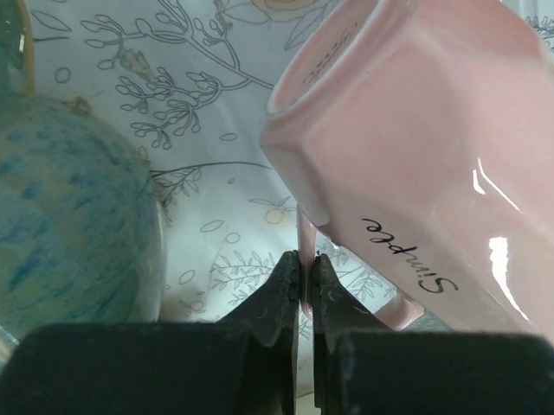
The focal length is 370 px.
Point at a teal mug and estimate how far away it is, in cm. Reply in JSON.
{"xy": [53, 239], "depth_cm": 8.5}
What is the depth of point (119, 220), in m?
0.103
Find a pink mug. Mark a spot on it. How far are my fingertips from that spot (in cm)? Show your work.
Where the fingertips would meet: at (305, 258), depth ≈ 14.9 cm
Pink mug: at (455, 166), depth ≈ 8.1 cm
Forward = object depth - fingertip depth = 8.1 - 14.9 = -6.8 cm
Right of the fingertips ≈ 3.4 cm
Down from the fingertips ≈ -2.9 cm
Straight-line distance = √(forward² + right² + down²) = √((-6.8)² + 3.4² + (-2.9)²) = 8.1 cm
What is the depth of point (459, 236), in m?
0.089
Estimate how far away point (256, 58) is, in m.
0.139
